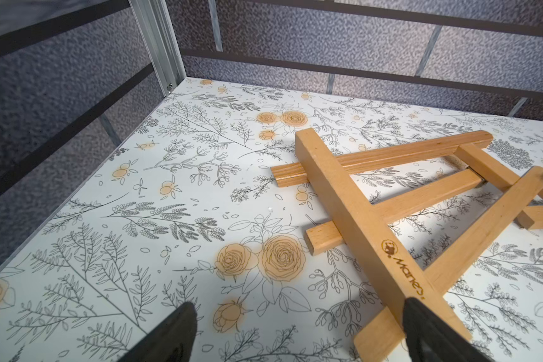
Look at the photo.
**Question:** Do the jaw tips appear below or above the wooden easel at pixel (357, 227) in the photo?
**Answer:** Below.

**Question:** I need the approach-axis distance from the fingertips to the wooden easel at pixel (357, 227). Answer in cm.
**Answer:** 6.5 cm.

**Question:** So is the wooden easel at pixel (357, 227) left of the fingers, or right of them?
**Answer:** Right.

